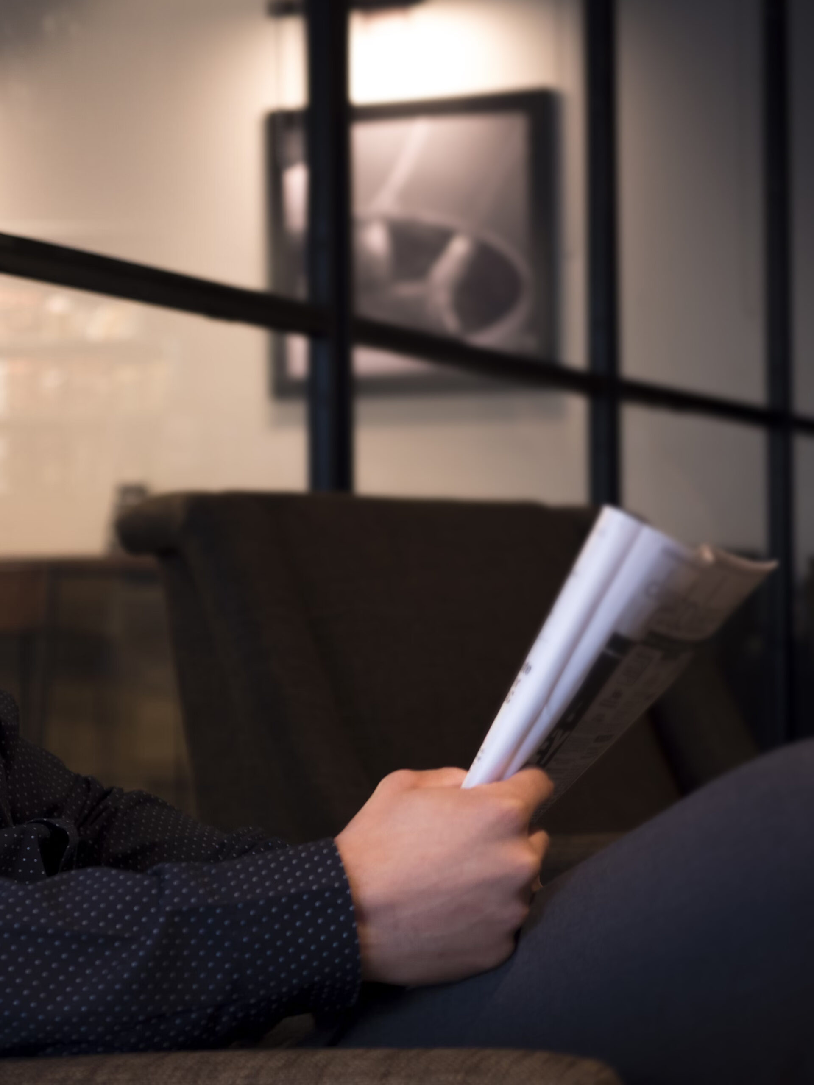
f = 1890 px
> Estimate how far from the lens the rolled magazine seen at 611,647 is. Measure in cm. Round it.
Roughly 87 centimetres.
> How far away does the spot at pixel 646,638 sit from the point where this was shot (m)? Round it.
0.87 metres or so.
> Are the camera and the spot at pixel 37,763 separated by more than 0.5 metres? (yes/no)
yes
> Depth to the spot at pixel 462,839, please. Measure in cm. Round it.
89 centimetres, roughly.
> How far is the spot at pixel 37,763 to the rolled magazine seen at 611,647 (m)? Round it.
Approximately 0.39 metres.
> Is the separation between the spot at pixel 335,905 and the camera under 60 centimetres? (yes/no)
no
